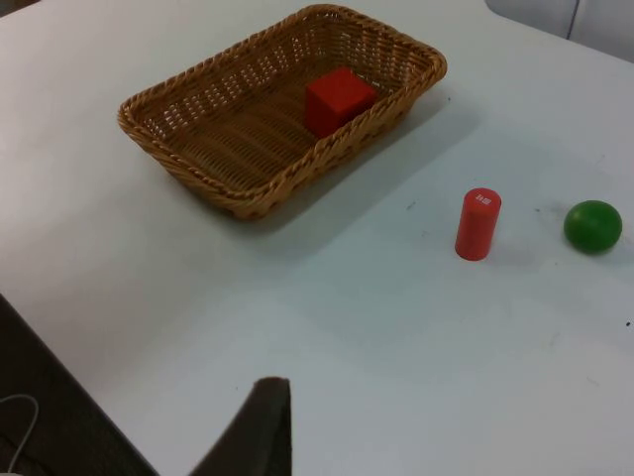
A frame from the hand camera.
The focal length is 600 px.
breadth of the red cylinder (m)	0.026
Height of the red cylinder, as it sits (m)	0.062
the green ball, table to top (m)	0.039
